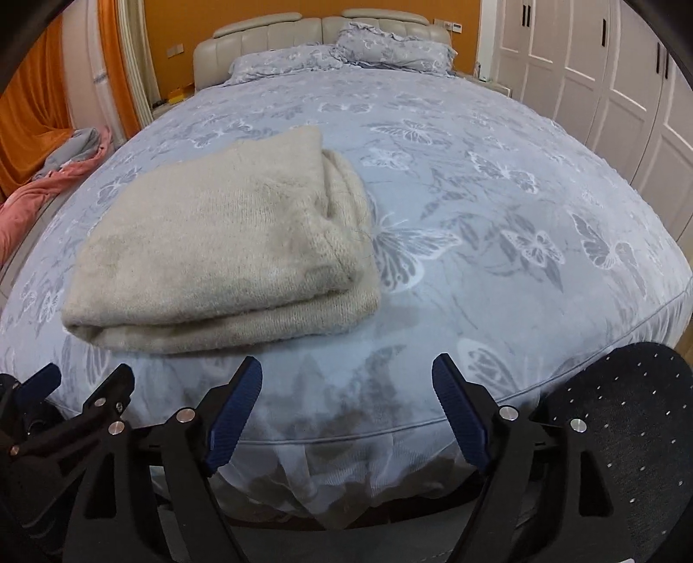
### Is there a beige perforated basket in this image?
No.

